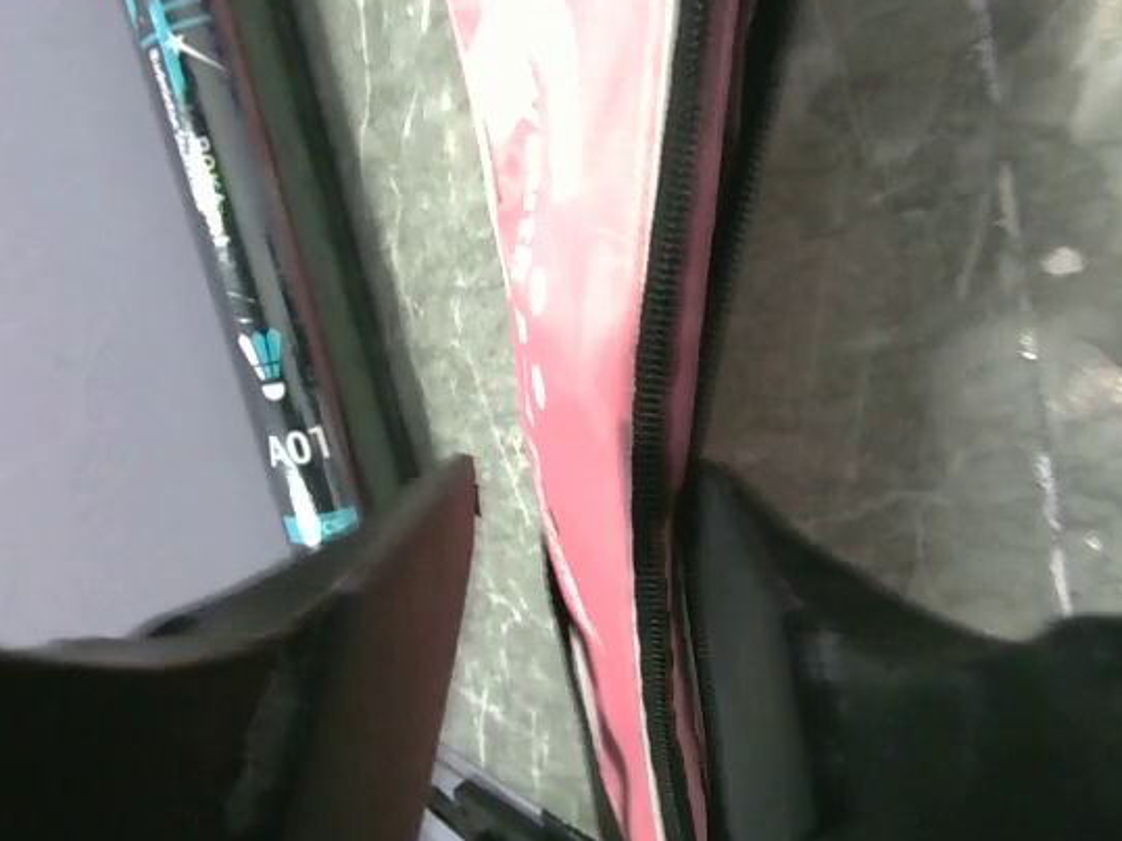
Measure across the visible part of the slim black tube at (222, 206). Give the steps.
Physical span ≈ 3.6 cm
Opposite edges: (193, 216), (276, 190)
Span in the image = √((276 − 193)² + (216 − 190)²) = 87 px
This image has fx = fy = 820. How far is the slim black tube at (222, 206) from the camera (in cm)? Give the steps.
Depth = focal length × physical span / span in the image = 820 × 3.6 / 87 = 33.9 cm
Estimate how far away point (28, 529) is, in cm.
50.2
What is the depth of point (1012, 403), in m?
0.180
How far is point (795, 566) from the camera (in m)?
0.092
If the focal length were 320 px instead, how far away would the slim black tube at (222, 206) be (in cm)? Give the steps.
Depth = focal length × physical span / span in the image = 320 × 3.6 / 87 = 13.2 cm
